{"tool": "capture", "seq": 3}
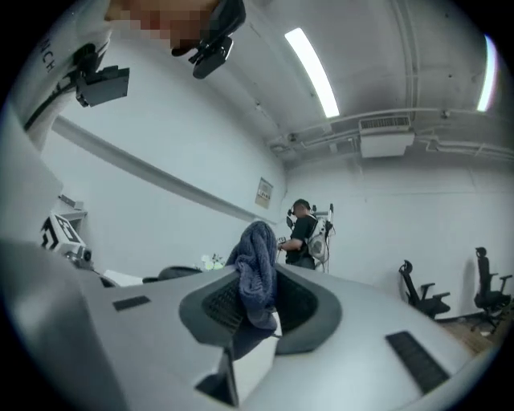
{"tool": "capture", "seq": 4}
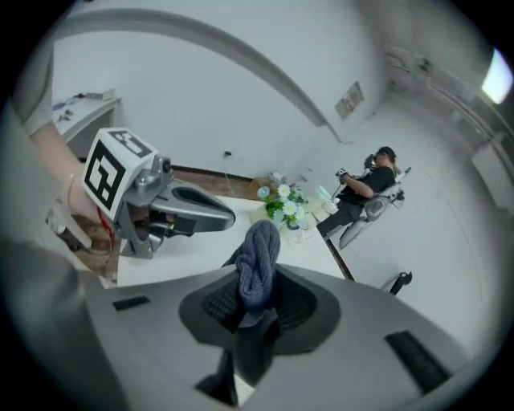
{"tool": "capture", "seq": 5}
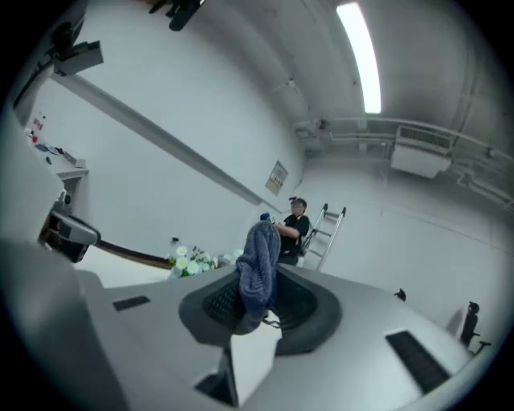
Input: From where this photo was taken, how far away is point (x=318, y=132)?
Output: 2.13 meters
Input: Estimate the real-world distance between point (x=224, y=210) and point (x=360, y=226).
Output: 2.31 meters
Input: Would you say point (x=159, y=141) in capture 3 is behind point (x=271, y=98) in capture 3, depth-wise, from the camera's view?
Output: no
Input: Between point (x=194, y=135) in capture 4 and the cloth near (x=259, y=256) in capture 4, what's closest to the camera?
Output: the cloth near (x=259, y=256) in capture 4
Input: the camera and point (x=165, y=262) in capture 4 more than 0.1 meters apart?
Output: yes
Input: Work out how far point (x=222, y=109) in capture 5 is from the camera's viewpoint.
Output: 1.31 meters
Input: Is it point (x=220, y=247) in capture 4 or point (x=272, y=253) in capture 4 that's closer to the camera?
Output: point (x=272, y=253) in capture 4
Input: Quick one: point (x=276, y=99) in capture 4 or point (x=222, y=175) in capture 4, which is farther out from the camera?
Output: point (x=222, y=175) in capture 4
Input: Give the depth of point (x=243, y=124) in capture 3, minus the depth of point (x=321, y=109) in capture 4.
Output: 0.90 meters
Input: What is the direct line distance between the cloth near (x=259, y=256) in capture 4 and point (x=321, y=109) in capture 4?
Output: 1.92 meters
